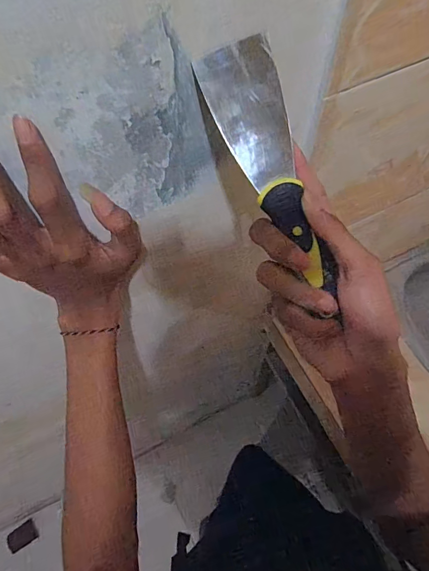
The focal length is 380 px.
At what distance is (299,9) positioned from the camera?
243mm

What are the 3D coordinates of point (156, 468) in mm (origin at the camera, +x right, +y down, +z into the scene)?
(-163, 516, 1065)

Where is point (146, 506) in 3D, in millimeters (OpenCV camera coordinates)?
(-183, 596, 1015)

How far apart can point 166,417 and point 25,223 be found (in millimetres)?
963

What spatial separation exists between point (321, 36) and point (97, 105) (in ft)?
0.534

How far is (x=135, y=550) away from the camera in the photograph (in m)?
0.387

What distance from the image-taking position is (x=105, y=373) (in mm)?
357

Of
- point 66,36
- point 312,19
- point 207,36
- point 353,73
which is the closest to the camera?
point 66,36

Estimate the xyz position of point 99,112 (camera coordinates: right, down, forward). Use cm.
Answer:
(-7.3, -11.0, 24.0)

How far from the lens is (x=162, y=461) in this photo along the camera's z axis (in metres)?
1.074

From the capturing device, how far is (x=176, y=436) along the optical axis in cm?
110.4

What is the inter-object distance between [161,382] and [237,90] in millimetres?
983

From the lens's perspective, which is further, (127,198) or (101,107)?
(127,198)

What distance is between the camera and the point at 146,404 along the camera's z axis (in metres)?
1.086

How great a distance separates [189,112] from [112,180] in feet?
0.251

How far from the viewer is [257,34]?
0.237 metres

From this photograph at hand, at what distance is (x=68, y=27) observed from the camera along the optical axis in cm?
19.3

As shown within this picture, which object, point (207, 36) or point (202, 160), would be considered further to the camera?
point (202, 160)

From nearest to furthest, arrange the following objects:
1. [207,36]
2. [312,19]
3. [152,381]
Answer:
[207,36], [312,19], [152,381]

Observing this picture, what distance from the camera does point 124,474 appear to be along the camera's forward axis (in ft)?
1.241

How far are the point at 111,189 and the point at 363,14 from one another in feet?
0.712

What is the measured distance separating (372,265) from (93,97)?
20.4 cm
